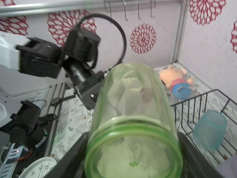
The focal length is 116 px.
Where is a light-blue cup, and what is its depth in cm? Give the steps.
Position in the image: (209, 130)
Opposite edges: (201, 147), (219, 112)
Size in pixels = √((219 − 201)² + (147 − 112)²) = 39 px
Actual size ≈ 11.3 cm
Distance from the camera = focal length × actual size / size in pixels = 116 × 11.3 / 39 = 33.6 cm
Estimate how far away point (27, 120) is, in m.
0.346
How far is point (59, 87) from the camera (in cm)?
63.9
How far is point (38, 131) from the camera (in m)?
0.392
